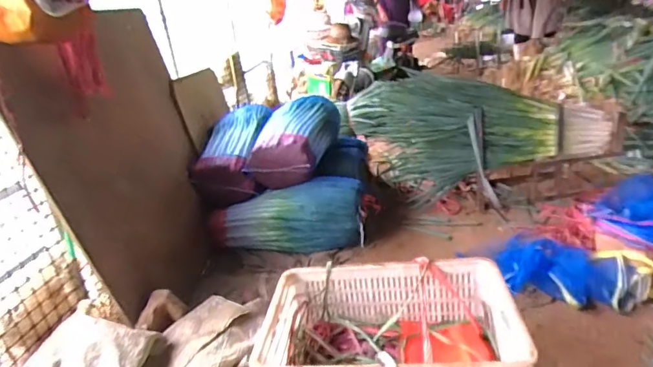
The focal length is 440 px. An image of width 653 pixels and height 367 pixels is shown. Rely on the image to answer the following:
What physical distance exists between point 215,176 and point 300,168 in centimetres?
33.2

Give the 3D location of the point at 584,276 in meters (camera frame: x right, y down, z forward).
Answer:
(0.766, 0.275, 1.299)

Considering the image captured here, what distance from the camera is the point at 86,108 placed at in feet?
3.98

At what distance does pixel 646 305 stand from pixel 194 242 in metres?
1.48

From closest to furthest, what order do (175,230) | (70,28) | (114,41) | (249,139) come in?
(70,28) < (114,41) < (175,230) < (249,139)

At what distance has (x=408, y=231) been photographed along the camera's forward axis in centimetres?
171.9

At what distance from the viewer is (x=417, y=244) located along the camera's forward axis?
5.584ft

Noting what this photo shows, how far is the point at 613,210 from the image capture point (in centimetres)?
127.8

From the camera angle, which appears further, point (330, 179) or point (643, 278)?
point (330, 179)

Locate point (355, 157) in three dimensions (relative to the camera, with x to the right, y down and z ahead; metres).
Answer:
(0.126, -0.109, 1.874)

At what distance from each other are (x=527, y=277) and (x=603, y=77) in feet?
5.27

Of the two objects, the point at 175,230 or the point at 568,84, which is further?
the point at 568,84

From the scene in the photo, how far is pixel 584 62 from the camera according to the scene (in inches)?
98.34

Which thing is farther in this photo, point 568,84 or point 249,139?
point 568,84

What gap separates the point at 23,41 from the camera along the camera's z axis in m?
0.95

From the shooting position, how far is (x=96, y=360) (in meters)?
1.03

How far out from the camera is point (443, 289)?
105.5 centimetres

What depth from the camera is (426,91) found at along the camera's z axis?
5.710ft

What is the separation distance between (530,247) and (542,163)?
2.048 feet

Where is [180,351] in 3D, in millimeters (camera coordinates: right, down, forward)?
(-391, 450, 1170)

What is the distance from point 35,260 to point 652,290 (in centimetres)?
164.0

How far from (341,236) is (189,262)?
1.869 ft

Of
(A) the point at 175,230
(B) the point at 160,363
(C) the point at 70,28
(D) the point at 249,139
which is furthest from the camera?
(D) the point at 249,139
